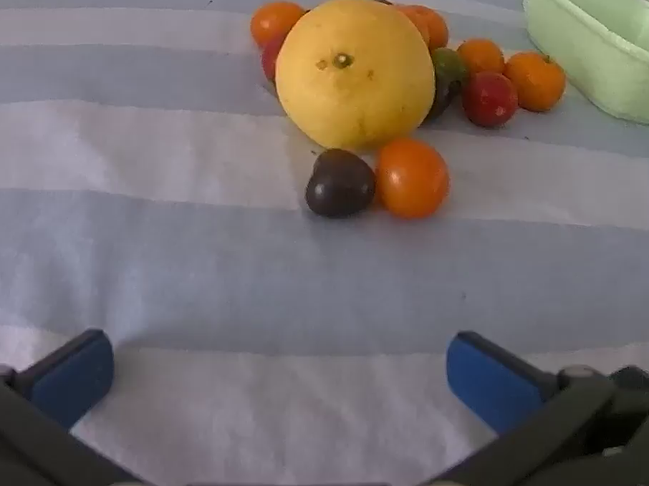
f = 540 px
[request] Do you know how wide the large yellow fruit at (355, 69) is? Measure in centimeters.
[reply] 6.5cm
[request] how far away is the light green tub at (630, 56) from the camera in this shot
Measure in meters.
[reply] 0.258m
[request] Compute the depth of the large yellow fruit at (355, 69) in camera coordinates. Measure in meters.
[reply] 0.202m
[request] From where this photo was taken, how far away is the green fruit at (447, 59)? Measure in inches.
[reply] 10.3in
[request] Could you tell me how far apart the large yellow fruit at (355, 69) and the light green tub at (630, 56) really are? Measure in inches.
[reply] 7.4in
